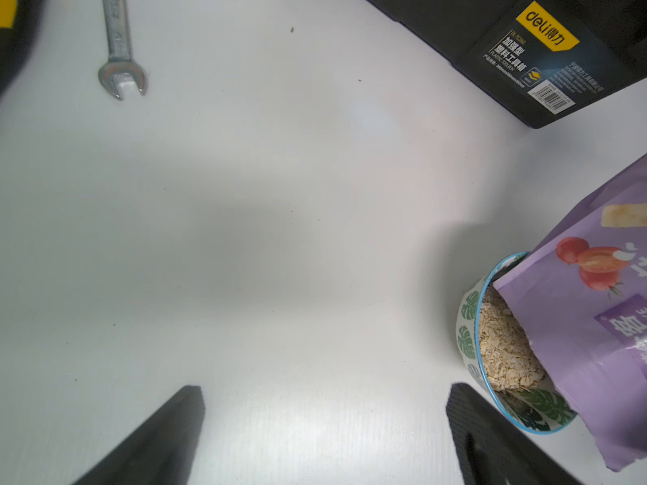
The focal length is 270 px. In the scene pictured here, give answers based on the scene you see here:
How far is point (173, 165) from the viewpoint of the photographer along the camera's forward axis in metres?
0.19

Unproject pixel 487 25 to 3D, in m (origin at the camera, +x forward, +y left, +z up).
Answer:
(0.241, -0.147, 0.182)

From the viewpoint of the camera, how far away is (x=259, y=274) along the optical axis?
197 millimetres

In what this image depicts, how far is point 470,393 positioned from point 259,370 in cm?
14.2

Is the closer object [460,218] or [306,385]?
[306,385]

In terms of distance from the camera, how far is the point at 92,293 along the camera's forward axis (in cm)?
16.4

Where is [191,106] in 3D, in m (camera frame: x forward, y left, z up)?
(0.199, 0.097, 0.093)

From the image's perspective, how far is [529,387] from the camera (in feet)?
0.72

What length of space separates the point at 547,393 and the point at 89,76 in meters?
0.40

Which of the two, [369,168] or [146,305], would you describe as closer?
[146,305]

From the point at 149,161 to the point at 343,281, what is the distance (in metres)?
0.16

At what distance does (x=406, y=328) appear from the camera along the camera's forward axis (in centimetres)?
22.9

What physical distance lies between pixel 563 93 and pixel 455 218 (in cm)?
15.8

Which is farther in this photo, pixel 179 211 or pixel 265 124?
pixel 265 124

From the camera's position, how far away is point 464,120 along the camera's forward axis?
0.934ft

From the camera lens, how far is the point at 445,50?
27.7 cm

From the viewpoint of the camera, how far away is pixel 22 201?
16.0 cm

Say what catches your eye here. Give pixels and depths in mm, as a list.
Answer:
- bowl (466, 332): 205 mm
- steel wrench (121, 63): 184 mm
- yellow-and-black toolbox (545, 55): 243 mm
